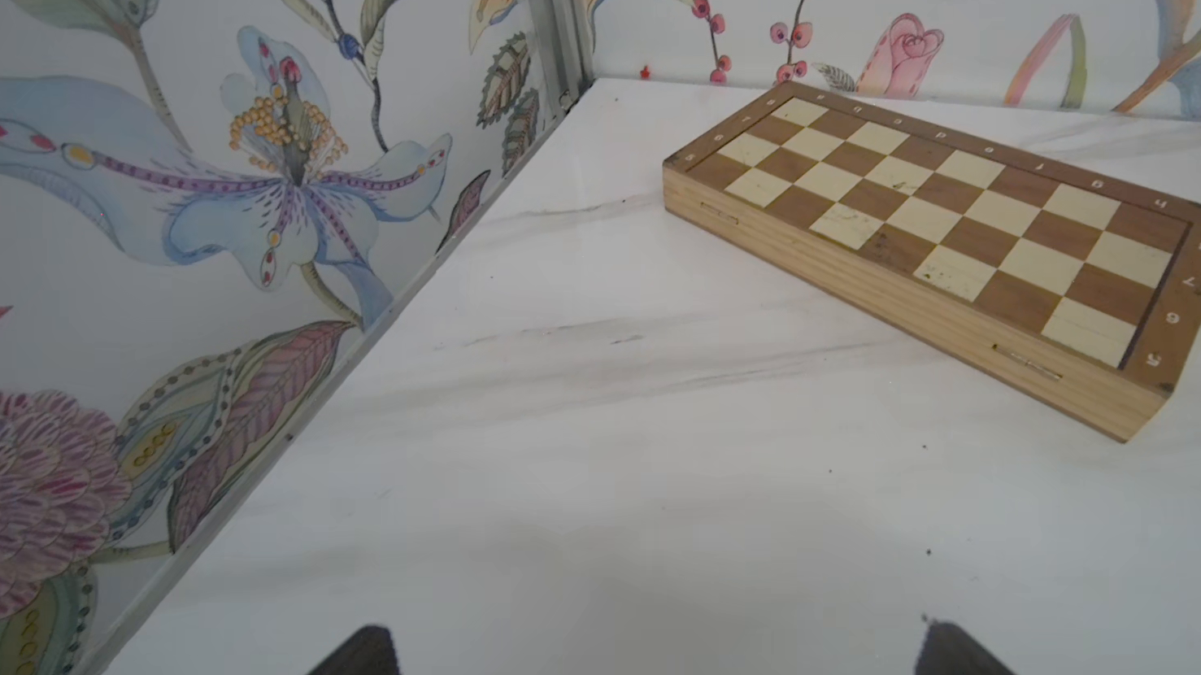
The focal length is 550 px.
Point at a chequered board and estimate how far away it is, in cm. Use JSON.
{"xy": [1054, 254], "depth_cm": 23.2}
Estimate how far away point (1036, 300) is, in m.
0.217
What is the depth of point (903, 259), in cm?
24.0
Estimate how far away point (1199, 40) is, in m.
0.361
